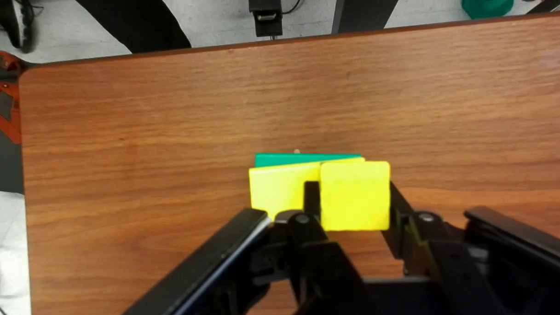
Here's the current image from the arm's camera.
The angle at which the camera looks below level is 84°.
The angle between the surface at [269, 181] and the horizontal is 6°.
